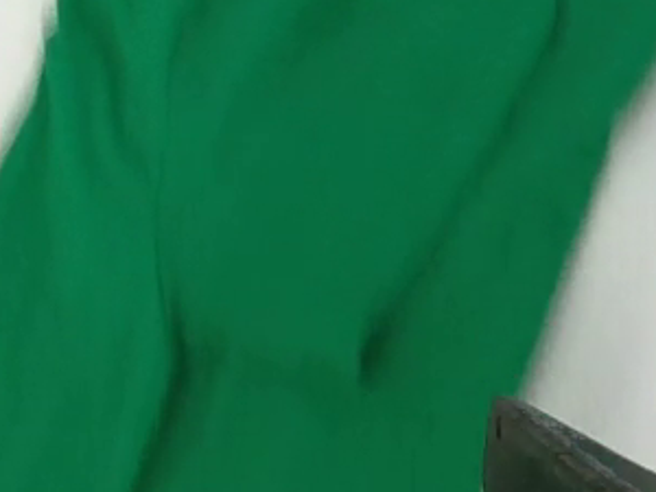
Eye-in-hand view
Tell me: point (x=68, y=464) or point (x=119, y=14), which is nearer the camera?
point (x=68, y=464)

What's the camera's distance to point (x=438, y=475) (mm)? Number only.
319

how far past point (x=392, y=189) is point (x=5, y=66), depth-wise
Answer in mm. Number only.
68

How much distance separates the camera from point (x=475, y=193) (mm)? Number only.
359

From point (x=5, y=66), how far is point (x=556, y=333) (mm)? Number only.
271

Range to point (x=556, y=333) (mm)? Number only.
339

